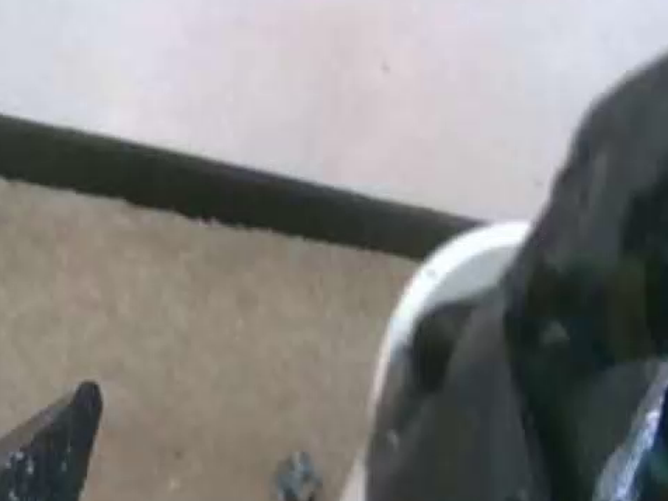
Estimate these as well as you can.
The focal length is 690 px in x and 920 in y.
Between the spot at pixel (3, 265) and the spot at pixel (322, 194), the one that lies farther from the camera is the spot at pixel (322, 194).
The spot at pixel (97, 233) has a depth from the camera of 0.638 metres.
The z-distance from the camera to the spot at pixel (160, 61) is 0.594 metres.
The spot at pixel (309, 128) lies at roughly 0.652 metres from the camera.
